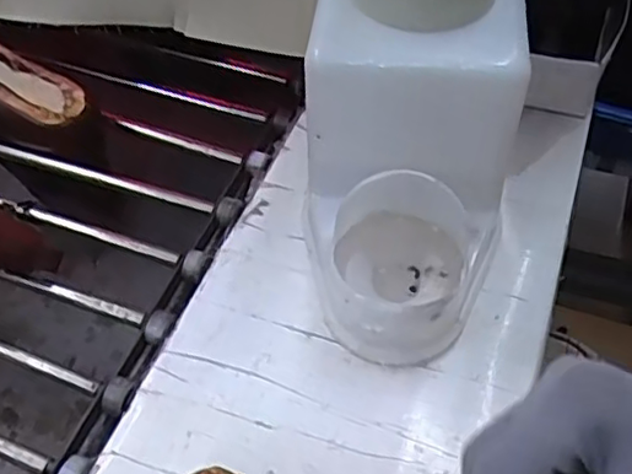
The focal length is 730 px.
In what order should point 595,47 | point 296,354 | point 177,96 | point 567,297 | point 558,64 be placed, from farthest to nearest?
1. point 567,297
2. point 177,96
3. point 595,47
4. point 558,64
5. point 296,354

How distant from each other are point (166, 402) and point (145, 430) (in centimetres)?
2.2

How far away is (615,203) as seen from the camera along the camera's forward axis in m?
1.372

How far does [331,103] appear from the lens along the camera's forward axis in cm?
44.2

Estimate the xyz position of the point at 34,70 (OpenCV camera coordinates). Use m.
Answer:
(-0.253, -0.150, 0.655)

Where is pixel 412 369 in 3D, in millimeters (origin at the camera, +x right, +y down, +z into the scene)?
(62, 84, 466)

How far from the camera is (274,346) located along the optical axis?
481 mm

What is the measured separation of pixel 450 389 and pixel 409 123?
0.168 metres

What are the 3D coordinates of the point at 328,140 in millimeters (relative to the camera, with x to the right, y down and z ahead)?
(8, -62, 464)

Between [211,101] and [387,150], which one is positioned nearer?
[387,150]

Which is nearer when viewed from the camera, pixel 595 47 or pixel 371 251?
pixel 371 251

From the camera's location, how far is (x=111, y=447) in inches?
17.30

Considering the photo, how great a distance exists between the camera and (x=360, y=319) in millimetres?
445

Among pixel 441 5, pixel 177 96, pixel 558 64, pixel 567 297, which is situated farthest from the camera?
pixel 567 297

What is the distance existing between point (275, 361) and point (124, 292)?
1.127 feet

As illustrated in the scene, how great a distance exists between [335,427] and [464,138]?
0.645 feet

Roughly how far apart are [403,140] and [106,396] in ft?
0.856

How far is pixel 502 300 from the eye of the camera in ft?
1.627

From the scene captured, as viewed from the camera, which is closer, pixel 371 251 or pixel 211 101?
pixel 371 251

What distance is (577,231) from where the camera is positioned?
1.431m

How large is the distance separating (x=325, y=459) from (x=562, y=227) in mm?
242

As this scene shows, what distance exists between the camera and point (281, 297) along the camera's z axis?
0.506m

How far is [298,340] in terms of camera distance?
1.588ft
